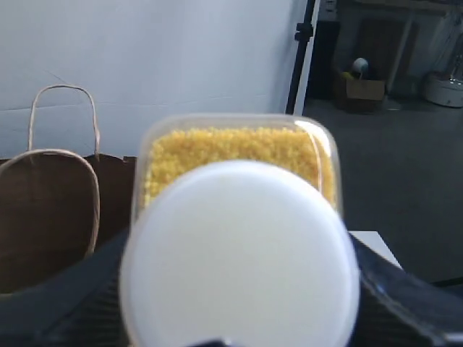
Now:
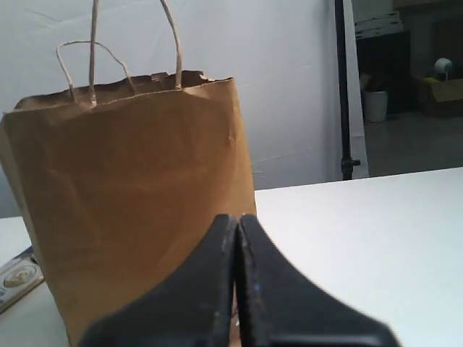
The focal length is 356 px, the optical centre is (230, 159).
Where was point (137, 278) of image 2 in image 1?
out of view
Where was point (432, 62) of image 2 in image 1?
[352, 58]
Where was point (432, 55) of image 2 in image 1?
[353, 50]
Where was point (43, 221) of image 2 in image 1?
out of view
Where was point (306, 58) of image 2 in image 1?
[259, 90]
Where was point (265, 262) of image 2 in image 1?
on the gripper
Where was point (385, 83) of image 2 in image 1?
hidden
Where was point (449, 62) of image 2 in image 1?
[366, 63]
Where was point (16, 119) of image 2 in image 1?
out of view
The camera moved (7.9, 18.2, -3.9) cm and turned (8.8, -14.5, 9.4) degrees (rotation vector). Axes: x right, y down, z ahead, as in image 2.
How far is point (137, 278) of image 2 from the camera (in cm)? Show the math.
In image 1: out of view, so can't triangulate
Depth by eye ~ 35.0 cm
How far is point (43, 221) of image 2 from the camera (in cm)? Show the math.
In image 1: out of view, so can't triangulate
Depth by eye ~ 31.2 cm
